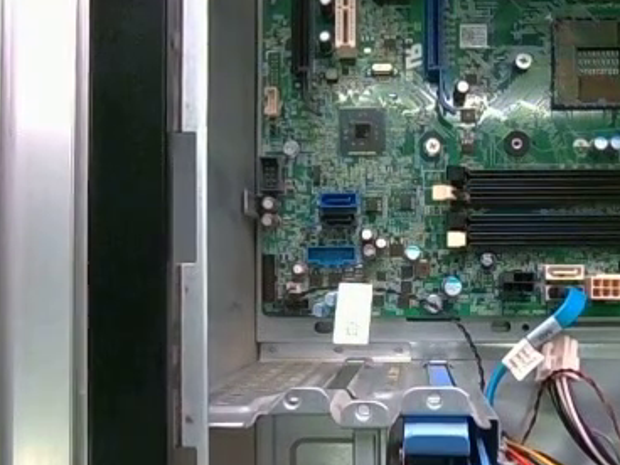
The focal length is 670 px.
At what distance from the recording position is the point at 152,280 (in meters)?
0.16

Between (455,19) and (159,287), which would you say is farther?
(455,19)

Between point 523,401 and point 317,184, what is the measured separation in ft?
0.46

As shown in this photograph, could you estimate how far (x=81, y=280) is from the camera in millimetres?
351

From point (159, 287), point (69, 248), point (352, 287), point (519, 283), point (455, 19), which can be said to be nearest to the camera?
point (159, 287)

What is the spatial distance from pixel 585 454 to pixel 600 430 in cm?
1.4

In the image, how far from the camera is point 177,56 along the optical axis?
0.17 metres

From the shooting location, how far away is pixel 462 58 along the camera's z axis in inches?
12.23

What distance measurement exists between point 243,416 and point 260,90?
18.8cm

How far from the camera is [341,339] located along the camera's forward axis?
24.8 centimetres

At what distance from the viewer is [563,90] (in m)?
0.30

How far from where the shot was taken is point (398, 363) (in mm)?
280

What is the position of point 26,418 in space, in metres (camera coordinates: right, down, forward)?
(-0.142, 0.095, 0.349)

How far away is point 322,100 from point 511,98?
88mm

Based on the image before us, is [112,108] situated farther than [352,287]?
No

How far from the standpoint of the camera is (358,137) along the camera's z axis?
314mm

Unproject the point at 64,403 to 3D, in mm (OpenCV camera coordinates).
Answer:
(-122, 87, 346)
